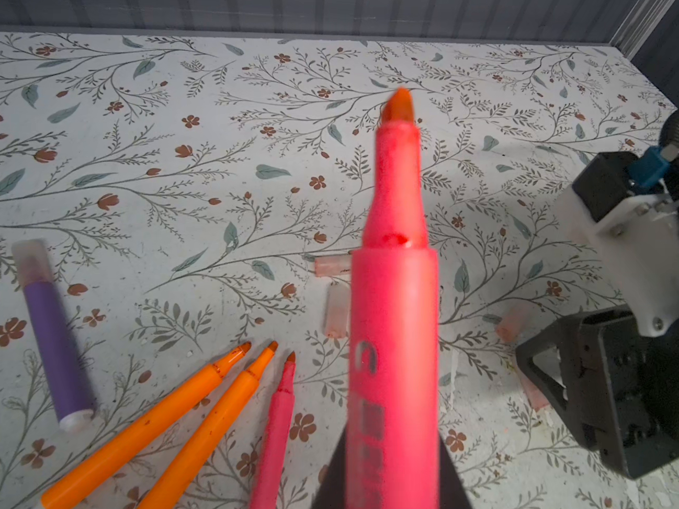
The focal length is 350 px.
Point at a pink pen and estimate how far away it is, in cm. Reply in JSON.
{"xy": [393, 437], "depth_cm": 5.6}
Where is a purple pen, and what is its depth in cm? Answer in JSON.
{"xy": [61, 364], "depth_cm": 21.3}
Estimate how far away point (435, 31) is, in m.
0.574
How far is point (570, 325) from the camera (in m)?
0.194
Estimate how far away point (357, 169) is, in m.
0.362
